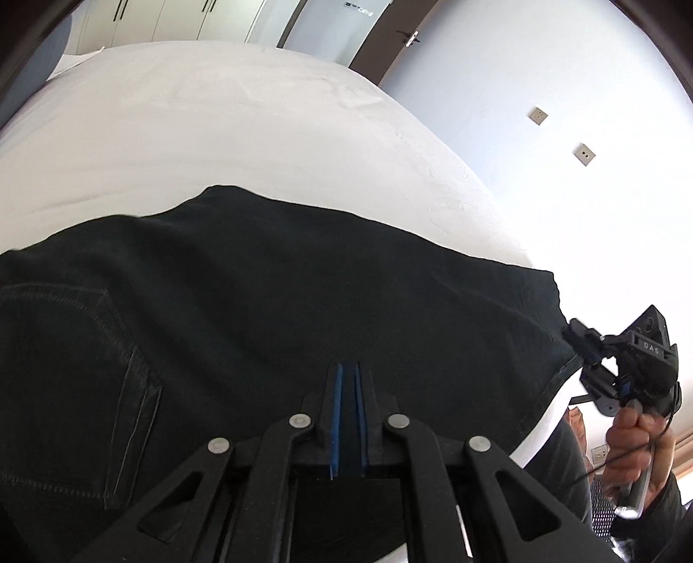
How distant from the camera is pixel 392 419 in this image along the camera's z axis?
3.02 inches

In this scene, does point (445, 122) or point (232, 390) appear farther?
point (445, 122)

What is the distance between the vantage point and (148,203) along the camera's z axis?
0.168 metres

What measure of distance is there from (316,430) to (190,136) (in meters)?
0.328

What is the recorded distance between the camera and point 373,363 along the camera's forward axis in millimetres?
170

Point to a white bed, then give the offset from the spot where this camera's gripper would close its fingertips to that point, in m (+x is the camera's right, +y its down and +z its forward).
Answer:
(195,121), offset (-0.197, -0.264, 0.122)

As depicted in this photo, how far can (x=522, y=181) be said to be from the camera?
1085mm

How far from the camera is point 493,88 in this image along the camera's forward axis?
107.8cm

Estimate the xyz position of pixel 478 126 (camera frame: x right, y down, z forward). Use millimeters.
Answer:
(796, -1034, 1233)

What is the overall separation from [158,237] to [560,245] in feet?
4.813

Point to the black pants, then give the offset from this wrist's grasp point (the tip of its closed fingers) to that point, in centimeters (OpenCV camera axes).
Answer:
[282, 282], offset (-4.2, -4.5, 4.0)

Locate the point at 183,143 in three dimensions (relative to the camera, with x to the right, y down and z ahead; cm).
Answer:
(-18.2, -17.1, 22.2)

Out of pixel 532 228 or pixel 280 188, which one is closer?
pixel 280 188

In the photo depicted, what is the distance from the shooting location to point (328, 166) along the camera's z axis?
28.7 centimetres

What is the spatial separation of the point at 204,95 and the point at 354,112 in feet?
0.988

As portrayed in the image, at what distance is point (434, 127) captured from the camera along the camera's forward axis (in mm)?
1505

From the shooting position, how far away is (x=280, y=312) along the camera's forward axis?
0.159 m

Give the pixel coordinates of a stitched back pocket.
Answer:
[78, 368]

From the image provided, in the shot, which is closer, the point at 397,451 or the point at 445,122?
the point at 397,451

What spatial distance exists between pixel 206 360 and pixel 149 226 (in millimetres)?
107
